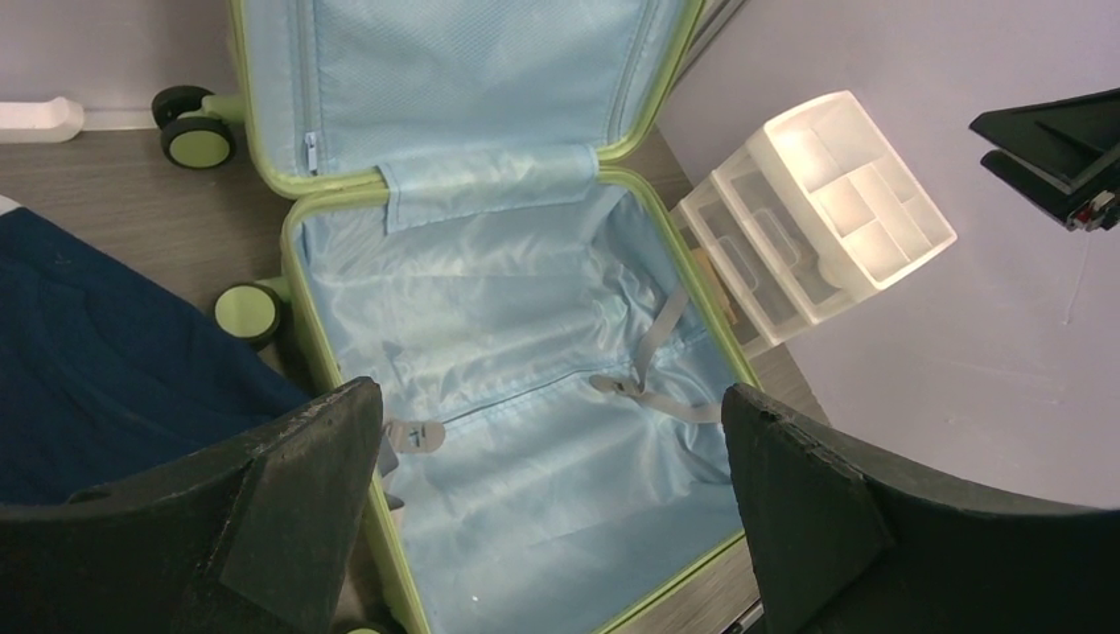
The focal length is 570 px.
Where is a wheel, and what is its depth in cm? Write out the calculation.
Position in the image: (196, 138)
Edges: (198, 116), (198, 168)
Apparent size = 168 - 116 = 52 px
Real size ≈ 4.6 cm
Distance from the camera = focal length × real size / apparent size = 570 × 4.6 / 52 = 50.4 cm
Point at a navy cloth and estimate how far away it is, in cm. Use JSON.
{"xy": [134, 386], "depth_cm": 35.4}
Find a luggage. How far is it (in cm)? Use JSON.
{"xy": [491, 271], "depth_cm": 66.9}
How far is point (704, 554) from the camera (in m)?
0.517
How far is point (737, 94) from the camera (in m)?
0.886
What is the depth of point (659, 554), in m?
0.556
